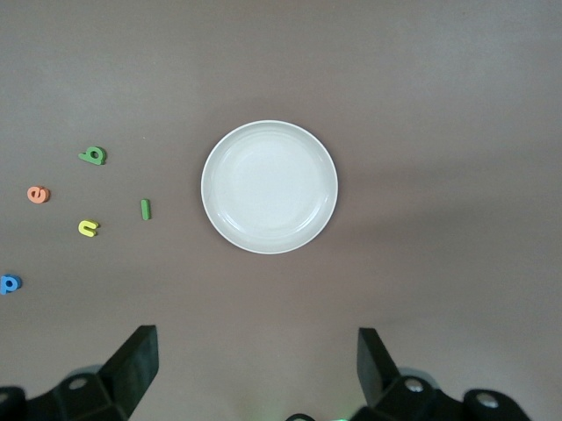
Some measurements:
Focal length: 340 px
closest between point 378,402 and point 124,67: point 378,402
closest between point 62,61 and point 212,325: point 62,61
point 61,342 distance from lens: 57.4 cm
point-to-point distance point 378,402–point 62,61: 55.3 cm
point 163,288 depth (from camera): 55.5 cm
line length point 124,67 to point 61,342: 46.3 cm
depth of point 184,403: 61.7 cm
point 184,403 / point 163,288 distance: 23.5 cm
